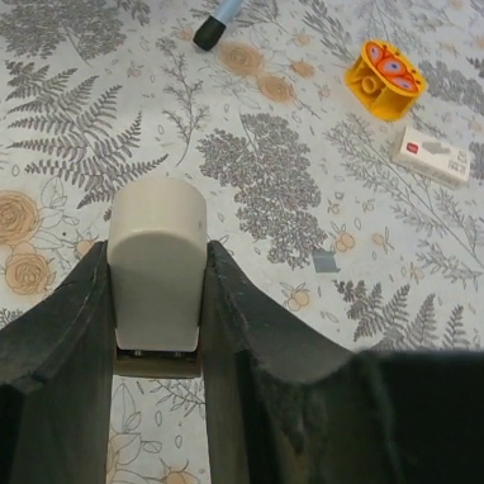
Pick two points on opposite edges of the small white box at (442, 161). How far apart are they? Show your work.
Physical span ~ 5.9 cm
Edge pixels: (395, 142), (469, 173)
Apparent span = sqrt((469 - 395)**2 + (173 - 142)**2) = 80 px
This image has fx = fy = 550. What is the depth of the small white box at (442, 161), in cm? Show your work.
Depth = focal length * physical span / apparent span = 550 * 5.9 / 80 = 40.6 cm
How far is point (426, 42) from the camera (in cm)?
52.0
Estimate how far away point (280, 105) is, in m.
0.441
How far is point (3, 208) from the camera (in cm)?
34.9
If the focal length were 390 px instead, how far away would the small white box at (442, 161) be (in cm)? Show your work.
Depth = focal length * physical span / apparent span = 390 * 5.9 / 80 = 28.8 cm
